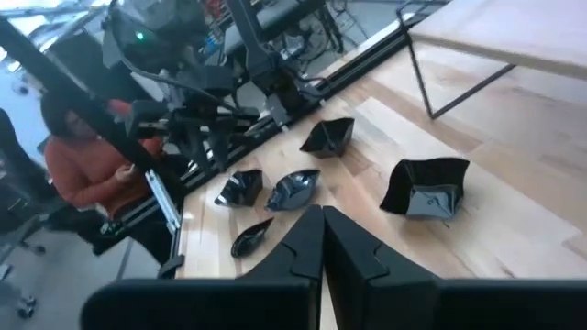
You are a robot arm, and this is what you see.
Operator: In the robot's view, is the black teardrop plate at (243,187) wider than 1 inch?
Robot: yes
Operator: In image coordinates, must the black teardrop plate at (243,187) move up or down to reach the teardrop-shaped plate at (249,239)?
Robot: down
